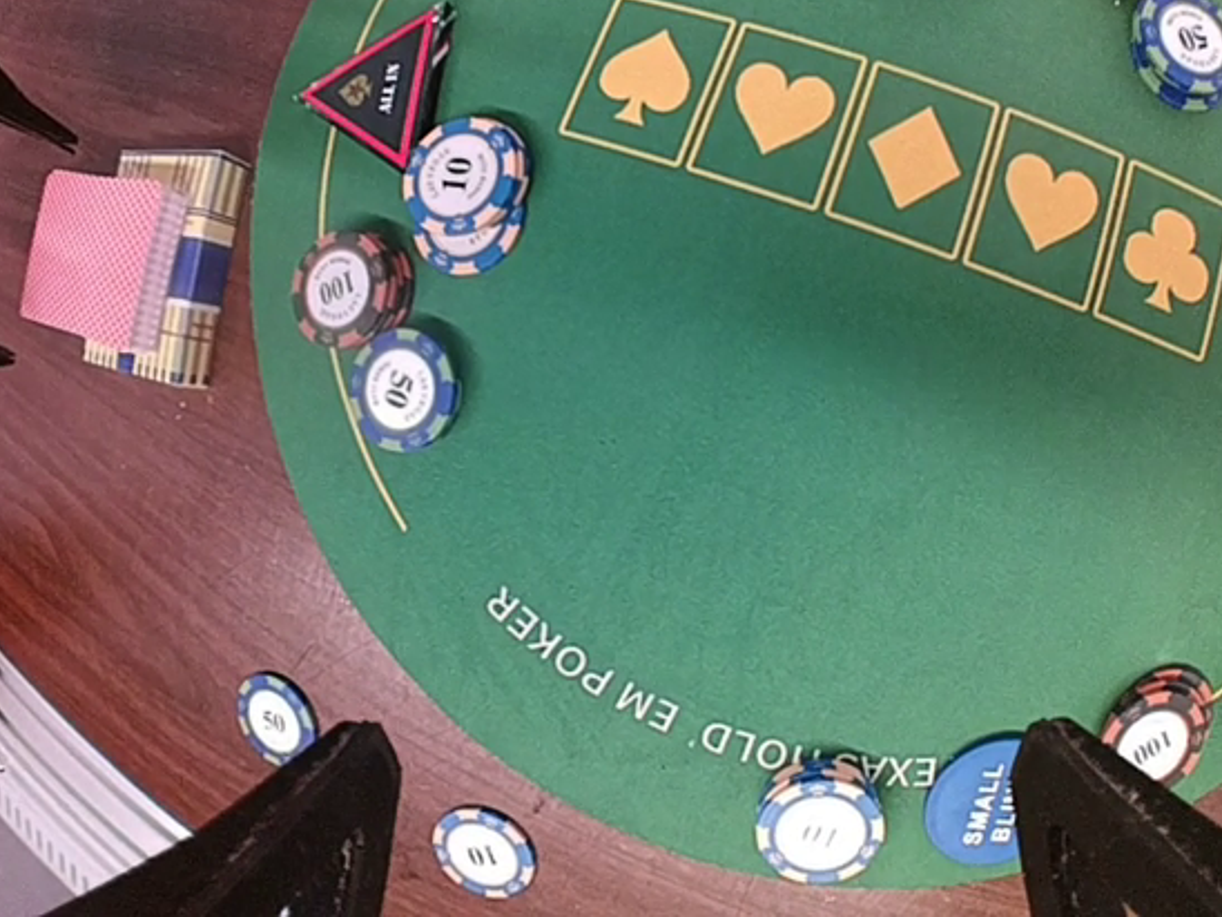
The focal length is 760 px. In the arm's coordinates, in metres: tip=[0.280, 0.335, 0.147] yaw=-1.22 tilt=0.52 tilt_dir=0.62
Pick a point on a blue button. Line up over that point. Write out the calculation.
Blue button: pixel (977, 802)
Going straight down, the gripper lands at: (770, 591)
Error right in the picture ≈ 0.068 m
Error up in the picture ≈ -0.075 m
Picture right, in the arm's axes = (cos(yaw), sin(yaw)) = (cos(-1.22), sin(-1.22)) = (0.344, -0.939)
Picture up, in the arm's axes = (-sin(yaw), cos(yaw)) = (0.939, 0.344)
Move = error right × picture right + error up × picture up = 0.068 × (0.344, -0.939) + (-0.075) × (0.939, 0.344) = (-0.047, -0.090) m
New position = tip + move = (0.280, 0.335) + (-0.047, -0.090) = (0.233, 0.245) m
Length of the move = √((-0.047)² + (-0.090)²) = 0.102 m
Lined up before moving (within 0.02 m)? 0.102 ≥ 0.02, so no
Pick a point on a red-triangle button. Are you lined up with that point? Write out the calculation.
Red-triangle button: pixel (377, 81)
Going straight down, the gripper lands at: (770, 591)
Error right in the picture ≈ -0.130 m
Error up in the picture ≈ 0.171 m
Picture right, in the arm's axes = (cos(yaw), sin(yaw)) = (cos(-1.22), sin(-1.22)) = (0.344, -0.939)
Picture up, in the arm's axes = (-sin(yaw), cos(yaw)) = (0.939, 0.344)
Move = error right × picture right + error up × picture up = -0.130 × (0.344, -0.939) + 0.171 × (0.939, 0.344) = (0.116, 0.181) m
New position = tip + move = (0.280, 0.335) + (0.116, 0.181) = (0.396, 0.516) m
Length of the move = √(0.116² + 0.181²) = 0.215 m
Lined up (within 0.02 m)? 0.215 ≥ 0.02, so no
